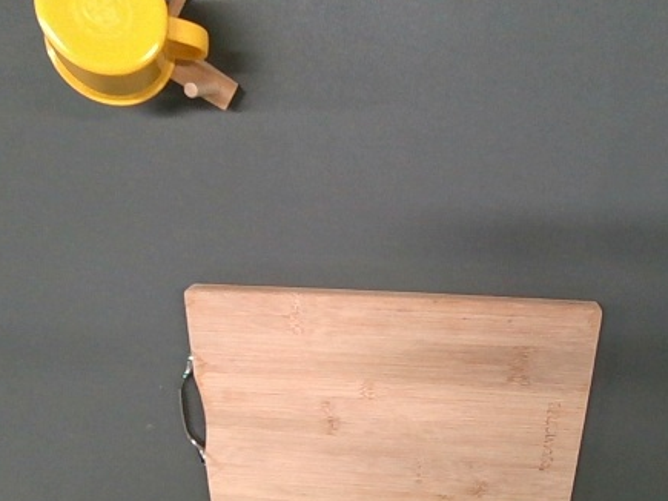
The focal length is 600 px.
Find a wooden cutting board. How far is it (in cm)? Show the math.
Pixel: (370, 414)
Edge pixels: (204, 406), (582, 425)
Apparent size = sqrt((582 - 204)^2 + (425 - 406)^2) = 378 px
Physical size ≈ 32.3 cm
Depth = focal length * physical size / apparent size = 600 * 32.3 / 378 = 51.3 cm
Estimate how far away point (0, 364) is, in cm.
53.6
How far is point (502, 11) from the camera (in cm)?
39.3
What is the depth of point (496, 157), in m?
0.429
